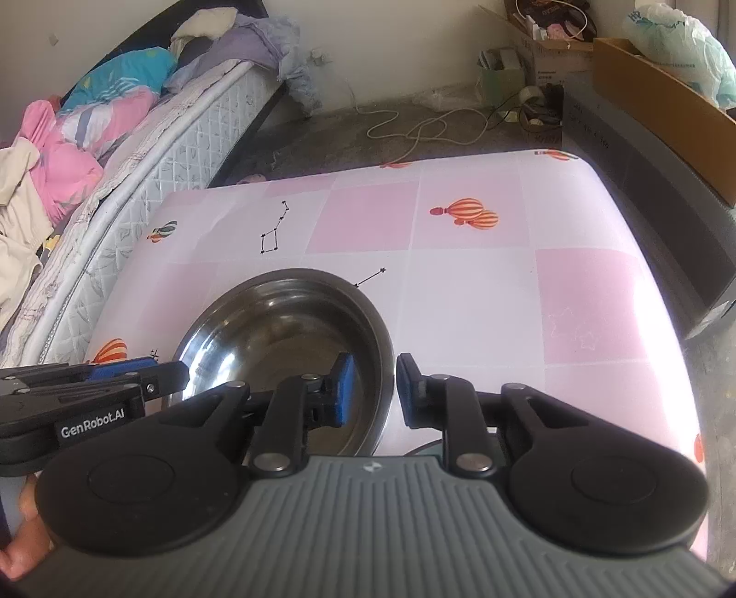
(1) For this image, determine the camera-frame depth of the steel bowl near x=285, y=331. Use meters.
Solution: 0.208
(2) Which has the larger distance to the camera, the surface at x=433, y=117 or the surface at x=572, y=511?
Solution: surface at x=433, y=117
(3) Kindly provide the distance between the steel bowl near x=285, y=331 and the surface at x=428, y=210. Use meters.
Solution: 0.174
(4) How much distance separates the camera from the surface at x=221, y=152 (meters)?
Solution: 0.983
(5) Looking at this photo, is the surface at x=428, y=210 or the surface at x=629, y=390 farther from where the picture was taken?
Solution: surface at x=428, y=210
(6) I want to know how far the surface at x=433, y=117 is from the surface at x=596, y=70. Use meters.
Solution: 0.891
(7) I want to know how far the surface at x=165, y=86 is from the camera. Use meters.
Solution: 1.028
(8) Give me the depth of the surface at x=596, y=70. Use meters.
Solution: 0.457
